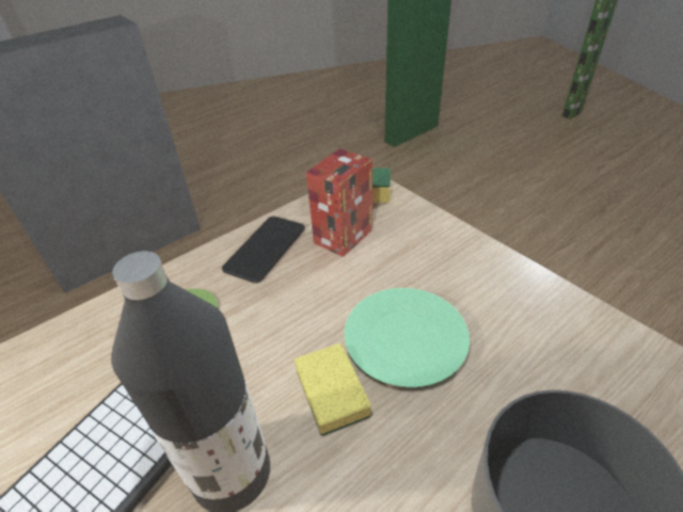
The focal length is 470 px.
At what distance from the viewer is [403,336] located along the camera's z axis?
637 mm

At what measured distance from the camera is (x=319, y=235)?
0.771 metres

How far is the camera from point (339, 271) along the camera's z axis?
2.438 feet

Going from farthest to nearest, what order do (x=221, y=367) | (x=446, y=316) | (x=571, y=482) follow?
(x=446, y=316), (x=571, y=482), (x=221, y=367)

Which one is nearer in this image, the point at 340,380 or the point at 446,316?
the point at 340,380

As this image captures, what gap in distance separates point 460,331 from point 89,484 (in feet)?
1.540

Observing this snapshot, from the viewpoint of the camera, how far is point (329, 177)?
2.249ft

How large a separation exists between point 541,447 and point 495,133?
2.513m

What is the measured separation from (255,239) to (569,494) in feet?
1.861

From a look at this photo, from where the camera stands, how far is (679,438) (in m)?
0.521

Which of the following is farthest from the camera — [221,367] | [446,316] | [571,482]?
[446,316]

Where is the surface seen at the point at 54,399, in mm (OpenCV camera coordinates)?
(-363, 182, 590)

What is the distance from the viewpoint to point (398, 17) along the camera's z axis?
87.17 inches

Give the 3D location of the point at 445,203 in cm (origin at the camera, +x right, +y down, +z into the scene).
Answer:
(50.4, -25.6, 225.7)

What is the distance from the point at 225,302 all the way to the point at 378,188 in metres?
0.344

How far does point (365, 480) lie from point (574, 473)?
0.728 ft

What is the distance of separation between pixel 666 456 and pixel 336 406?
12.56 inches

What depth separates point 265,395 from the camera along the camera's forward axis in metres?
0.583

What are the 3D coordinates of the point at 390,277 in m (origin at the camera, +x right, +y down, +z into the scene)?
(0.076, 0.034, 0.728)

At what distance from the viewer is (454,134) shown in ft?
9.046

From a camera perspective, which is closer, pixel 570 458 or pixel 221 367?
pixel 221 367

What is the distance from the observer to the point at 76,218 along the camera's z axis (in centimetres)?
177.3
